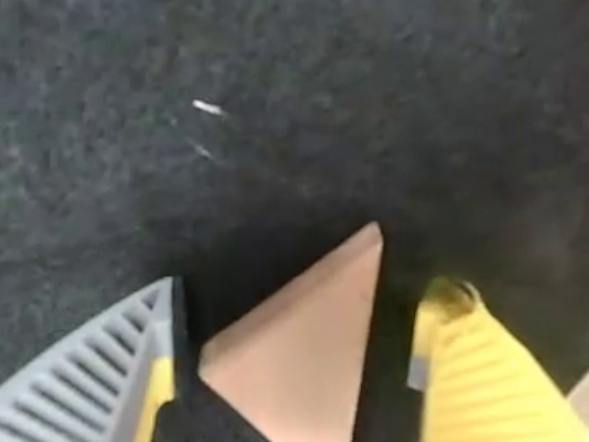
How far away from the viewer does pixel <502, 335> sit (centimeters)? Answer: 11.0
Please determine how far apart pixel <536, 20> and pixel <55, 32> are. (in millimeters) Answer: 64
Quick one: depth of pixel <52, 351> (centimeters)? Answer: 10.0
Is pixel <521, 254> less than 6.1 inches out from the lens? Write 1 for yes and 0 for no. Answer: 1
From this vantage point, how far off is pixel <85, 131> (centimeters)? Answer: 10.2
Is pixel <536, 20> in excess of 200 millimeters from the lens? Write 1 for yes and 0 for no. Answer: 0
